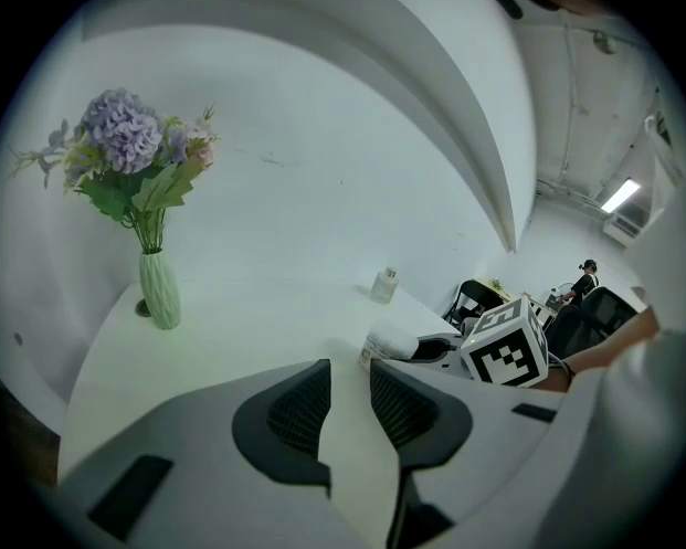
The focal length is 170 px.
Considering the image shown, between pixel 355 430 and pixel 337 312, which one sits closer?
pixel 355 430

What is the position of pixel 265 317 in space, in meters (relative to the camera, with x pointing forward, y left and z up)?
(0.303, 0.150, -0.083)

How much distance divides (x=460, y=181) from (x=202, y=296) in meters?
1.077

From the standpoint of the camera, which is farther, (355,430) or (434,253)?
(434,253)

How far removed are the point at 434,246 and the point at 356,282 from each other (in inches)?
20.15

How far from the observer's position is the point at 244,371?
0.647 ft

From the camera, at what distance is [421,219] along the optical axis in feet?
2.078

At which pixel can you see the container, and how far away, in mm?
[392, 345], 220 mm

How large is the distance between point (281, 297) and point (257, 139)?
13.59 inches

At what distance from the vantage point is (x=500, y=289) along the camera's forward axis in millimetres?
1459

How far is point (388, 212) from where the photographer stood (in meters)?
0.528

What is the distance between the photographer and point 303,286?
0.439 m

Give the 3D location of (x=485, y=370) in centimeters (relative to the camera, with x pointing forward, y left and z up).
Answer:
(10.7, -12.5, -8.5)

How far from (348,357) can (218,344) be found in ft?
0.713

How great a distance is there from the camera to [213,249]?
31.7 cm

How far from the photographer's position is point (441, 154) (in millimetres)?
525

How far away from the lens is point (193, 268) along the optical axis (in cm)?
30.7

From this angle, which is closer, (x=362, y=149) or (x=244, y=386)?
(x=244, y=386)
